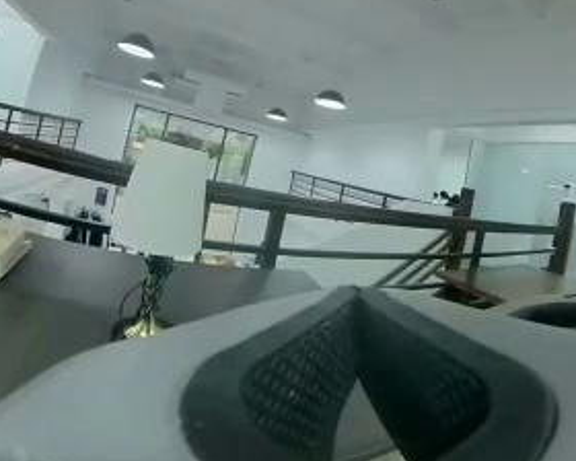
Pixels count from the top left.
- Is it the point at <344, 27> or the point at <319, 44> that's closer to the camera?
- the point at <344, 27>
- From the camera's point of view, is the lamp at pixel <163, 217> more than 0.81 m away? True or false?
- false
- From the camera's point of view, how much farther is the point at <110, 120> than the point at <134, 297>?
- 5.97 m
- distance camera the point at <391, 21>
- 3.88 m
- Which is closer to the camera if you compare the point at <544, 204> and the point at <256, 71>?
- the point at <544, 204>
